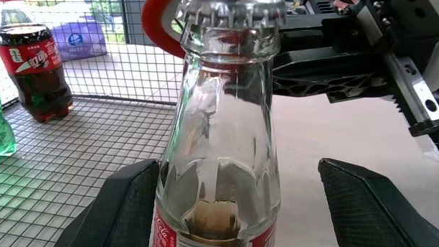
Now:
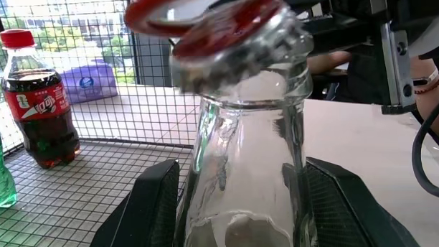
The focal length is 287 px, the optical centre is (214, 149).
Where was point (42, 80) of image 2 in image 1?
[33, 34]
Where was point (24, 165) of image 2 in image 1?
[19, 119]
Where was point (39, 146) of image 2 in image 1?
[34, 100]
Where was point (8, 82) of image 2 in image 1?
[0, 35]
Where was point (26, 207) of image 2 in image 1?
[26, 156]
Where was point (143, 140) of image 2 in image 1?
[134, 97]
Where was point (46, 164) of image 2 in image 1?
[42, 118]
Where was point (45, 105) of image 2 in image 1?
[38, 60]
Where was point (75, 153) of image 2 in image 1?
[69, 108]
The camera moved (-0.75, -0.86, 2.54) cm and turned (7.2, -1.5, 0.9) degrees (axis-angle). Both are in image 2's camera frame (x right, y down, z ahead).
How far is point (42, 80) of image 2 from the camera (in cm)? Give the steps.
In image 1: (33, 34)
Lens distortion: small
With the camera's turn undone = (33, 34) rotated by (-7.2, 1.5, -0.9) degrees = (49, 78)
Shift in x = 49 - 42 = 7 px, too small to triangulate
Depth by eye ~ 30.0 cm
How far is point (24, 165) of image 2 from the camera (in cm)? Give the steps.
In image 1: (19, 119)
Lens distortion: small
With the camera's turn undone = (19, 119) rotated by (-7.2, 1.5, -0.9) degrees = (30, 158)
Shift in y = 158 - 165 = -7 px, too small to triangulate
Depth by eye ~ 34.8 cm
